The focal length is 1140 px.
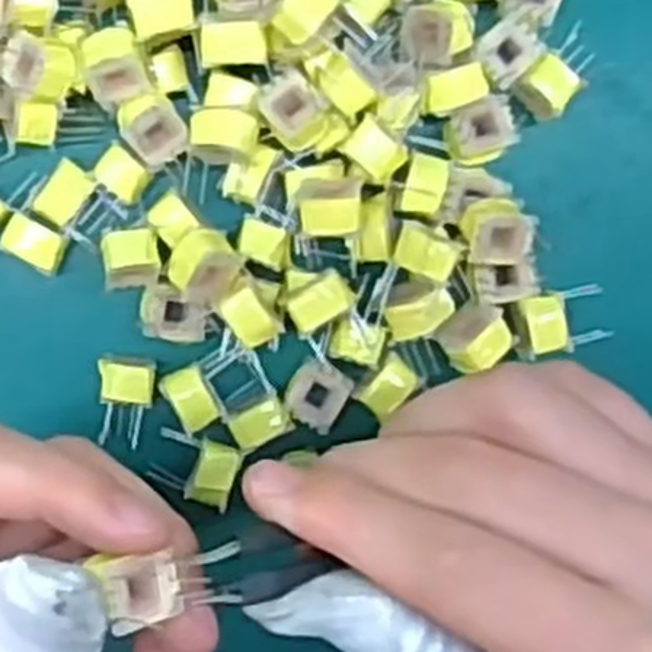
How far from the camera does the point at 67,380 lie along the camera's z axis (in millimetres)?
302

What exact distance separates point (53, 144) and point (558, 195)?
13.5 cm

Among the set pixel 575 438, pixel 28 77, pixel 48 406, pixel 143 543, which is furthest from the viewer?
pixel 48 406

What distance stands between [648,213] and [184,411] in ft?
0.45

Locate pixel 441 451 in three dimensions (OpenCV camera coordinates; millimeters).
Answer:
(23, 25, 233)

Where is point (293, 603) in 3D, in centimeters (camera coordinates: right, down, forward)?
(-0.7, 5.4, 22.4)

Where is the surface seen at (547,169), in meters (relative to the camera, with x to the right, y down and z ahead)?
(0.059, -0.042, 0.313)

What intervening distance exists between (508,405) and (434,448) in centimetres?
1.7

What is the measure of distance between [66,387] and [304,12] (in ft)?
0.38

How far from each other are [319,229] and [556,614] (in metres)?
0.11

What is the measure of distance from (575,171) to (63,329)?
0.471 ft

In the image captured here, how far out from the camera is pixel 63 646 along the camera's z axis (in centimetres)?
20.3

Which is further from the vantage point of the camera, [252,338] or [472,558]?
[252,338]

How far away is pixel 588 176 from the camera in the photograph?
0.31 metres

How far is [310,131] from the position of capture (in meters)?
0.29

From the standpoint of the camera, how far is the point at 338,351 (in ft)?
0.97

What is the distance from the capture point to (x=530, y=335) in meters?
0.30

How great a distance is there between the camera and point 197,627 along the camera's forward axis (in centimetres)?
21.8

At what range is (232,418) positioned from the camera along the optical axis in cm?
29.9

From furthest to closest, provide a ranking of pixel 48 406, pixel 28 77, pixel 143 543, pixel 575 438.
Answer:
pixel 48 406 → pixel 28 77 → pixel 575 438 → pixel 143 543

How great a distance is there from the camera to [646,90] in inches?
12.44

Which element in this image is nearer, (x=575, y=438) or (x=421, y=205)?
(x=575, y=438)

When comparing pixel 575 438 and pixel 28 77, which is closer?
pixel 575 438
